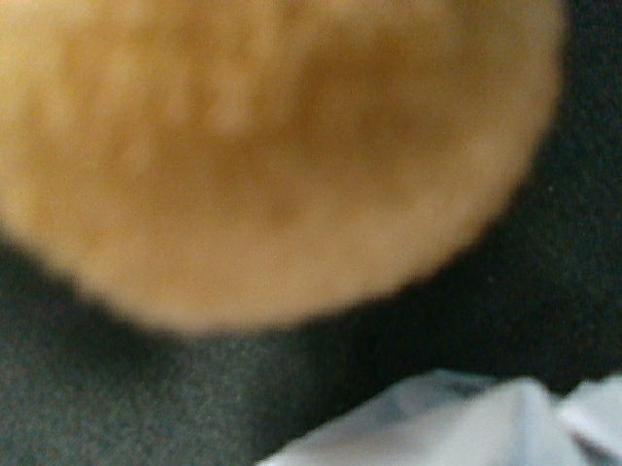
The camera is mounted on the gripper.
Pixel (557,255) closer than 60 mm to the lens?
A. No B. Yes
A.
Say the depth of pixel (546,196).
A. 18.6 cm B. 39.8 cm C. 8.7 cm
C.
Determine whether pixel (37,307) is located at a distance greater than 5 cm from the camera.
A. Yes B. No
A.
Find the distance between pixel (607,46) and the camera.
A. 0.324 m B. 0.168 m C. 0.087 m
C.
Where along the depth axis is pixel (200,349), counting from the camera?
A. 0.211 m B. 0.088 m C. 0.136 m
B.
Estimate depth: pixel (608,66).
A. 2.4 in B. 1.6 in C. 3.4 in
C.
